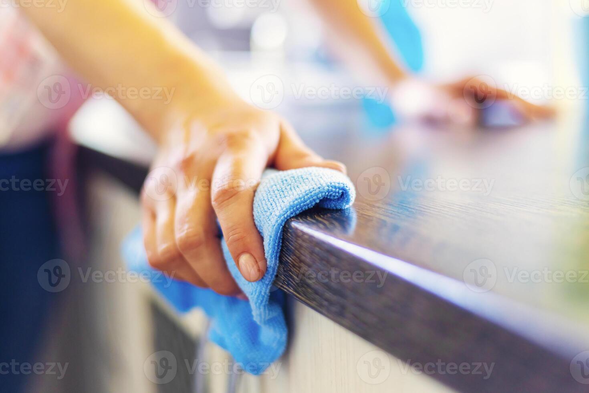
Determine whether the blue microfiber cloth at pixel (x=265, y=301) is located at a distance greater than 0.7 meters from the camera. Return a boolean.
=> False
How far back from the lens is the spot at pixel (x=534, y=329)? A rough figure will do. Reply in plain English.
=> Along the camera's viewing axis, the spot at pixel (x=534, y=329) is 39 centimeters out.
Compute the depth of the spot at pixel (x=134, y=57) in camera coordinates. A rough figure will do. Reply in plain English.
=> Looking through the camera, the spot at pixel (x=134, y=57) is about 70 centimeters away.
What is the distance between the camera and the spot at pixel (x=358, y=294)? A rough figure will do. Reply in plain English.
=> The camera is separated from the spot at pixel (x=358, y=294) by 45 centimeters.
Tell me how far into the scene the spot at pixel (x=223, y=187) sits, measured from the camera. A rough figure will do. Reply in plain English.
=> From the lens, the spot at pixel (x=223, y=187) is about 53 centimeters away.
